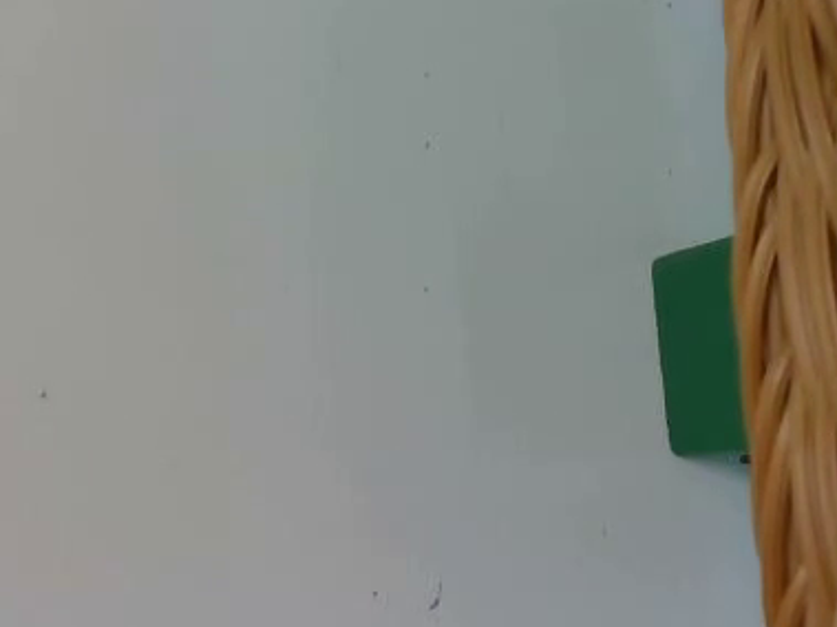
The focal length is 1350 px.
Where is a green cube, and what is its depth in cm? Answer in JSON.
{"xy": [701, 352], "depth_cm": 34.1}
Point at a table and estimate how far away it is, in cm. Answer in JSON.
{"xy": [241, 157], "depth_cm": 30.7}
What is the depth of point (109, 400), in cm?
27.6
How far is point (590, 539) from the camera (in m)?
0.331
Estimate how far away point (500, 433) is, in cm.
32.5
